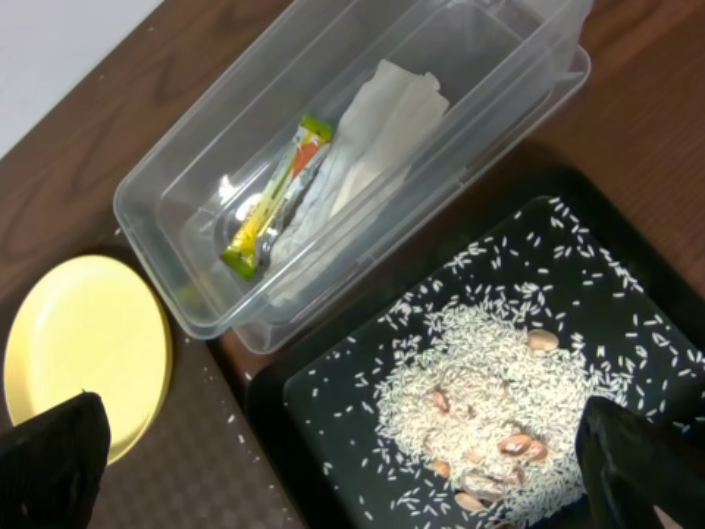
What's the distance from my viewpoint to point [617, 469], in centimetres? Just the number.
8.4
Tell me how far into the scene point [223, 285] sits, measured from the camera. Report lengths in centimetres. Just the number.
36.1
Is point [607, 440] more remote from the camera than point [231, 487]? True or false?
false
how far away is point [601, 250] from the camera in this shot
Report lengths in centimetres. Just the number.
31.2
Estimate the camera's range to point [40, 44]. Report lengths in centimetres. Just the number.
44.0
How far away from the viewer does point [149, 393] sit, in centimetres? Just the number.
39.8
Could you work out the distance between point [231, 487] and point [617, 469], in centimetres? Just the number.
34.4
